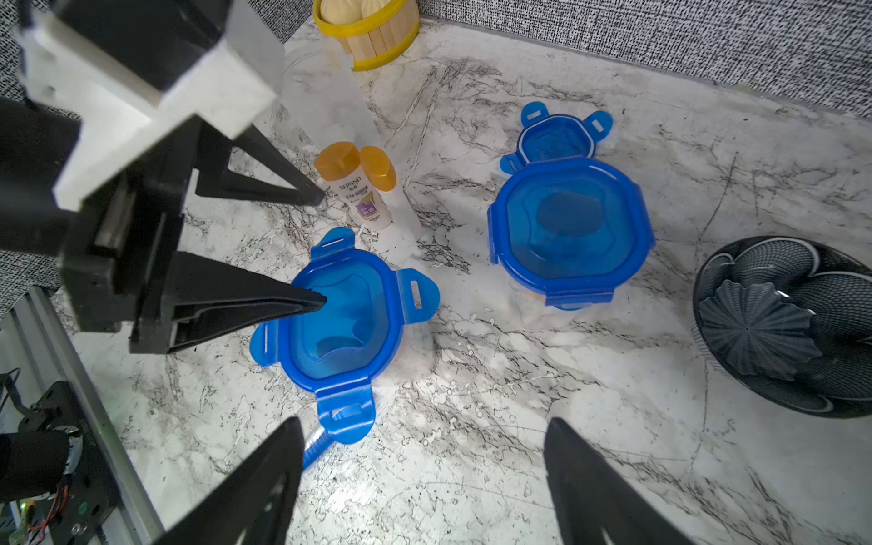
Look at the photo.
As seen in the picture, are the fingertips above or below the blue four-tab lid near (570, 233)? below
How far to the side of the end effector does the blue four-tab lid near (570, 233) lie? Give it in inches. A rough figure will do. 3 in right
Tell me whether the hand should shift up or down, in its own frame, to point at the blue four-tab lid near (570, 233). up
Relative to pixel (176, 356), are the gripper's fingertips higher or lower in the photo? lower
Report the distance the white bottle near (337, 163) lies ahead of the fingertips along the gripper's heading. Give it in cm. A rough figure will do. 23 cm
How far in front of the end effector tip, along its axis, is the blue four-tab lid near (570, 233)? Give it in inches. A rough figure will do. 4 in
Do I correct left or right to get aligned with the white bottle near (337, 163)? left
